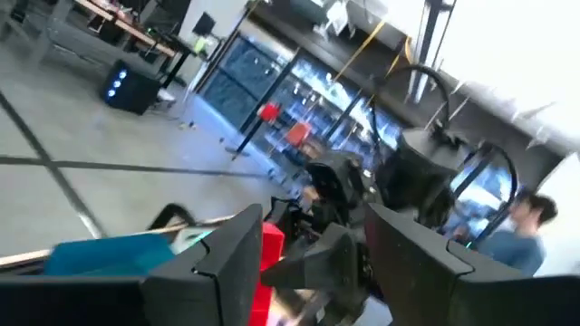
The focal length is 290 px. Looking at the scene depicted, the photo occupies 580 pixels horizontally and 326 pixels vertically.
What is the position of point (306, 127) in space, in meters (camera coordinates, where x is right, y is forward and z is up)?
(0.239, 4.720, 0.619)

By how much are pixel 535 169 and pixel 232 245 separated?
201.22 inches

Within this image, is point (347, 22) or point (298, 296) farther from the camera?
point (347, 22)

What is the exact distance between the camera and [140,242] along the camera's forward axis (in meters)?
0.508

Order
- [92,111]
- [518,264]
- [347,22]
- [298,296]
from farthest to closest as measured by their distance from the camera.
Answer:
[347,22] → [92,111] → [518,264] → [298,296]

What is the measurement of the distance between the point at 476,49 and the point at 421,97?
3.448ft

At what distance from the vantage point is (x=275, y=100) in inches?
195.78

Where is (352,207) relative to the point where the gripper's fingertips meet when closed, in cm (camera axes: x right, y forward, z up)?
(4.9, 17.6, -2.2)

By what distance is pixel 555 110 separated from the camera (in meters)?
3.419

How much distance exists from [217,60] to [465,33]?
3.877 metres

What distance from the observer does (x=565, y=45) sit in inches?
105.44

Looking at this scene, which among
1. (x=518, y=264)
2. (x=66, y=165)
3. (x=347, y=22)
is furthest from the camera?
(x=347, y=22)

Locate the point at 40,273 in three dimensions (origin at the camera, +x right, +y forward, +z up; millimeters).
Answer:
(-335, 386, -143)

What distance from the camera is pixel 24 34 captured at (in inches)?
108.98

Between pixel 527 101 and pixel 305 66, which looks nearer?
pixel 527 101

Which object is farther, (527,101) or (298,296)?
(527,101)

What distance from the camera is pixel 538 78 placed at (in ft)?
10.369

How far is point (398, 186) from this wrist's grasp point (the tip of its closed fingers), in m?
0.212

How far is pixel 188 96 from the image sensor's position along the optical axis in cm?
530.8

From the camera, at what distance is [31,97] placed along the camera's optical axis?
7.863 feet

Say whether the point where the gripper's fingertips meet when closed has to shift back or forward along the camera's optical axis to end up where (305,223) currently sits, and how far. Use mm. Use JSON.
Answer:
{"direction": "forward", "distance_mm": 206}

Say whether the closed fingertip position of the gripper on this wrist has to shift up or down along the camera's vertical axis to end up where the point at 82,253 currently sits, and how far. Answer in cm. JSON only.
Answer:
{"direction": "down", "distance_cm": 10.7}

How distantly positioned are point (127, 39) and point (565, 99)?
4.928m

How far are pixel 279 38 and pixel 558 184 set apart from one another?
14.772ft

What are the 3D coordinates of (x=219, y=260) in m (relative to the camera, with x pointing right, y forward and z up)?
(-0.016, 0.064, -0.021)

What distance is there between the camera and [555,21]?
2545 mm

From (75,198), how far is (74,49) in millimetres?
2074
